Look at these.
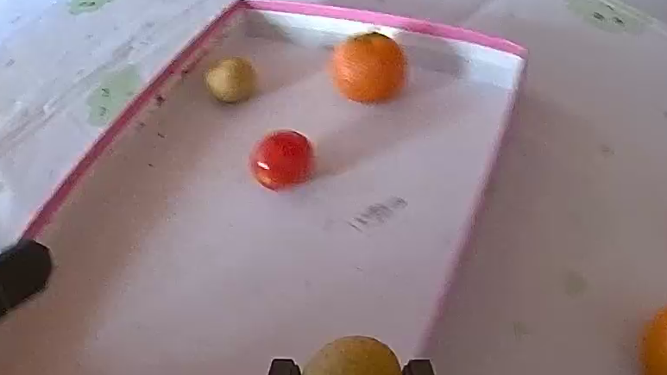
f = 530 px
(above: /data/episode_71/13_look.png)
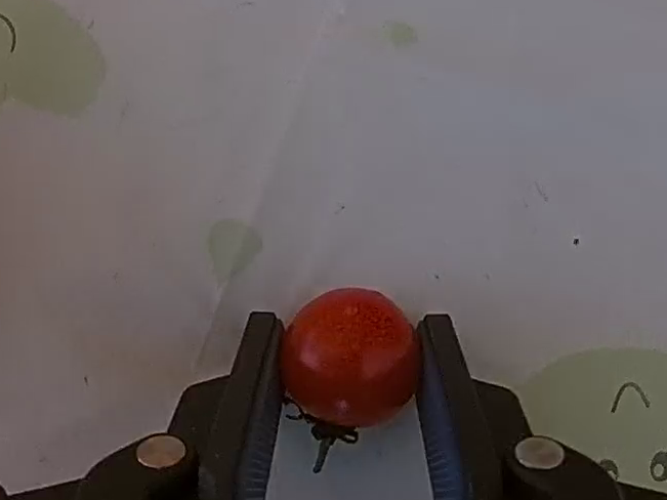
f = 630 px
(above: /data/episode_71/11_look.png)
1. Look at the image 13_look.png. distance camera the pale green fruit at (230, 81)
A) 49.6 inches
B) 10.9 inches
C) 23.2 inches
B
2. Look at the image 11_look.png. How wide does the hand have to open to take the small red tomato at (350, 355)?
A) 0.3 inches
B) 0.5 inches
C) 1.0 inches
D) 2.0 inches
C
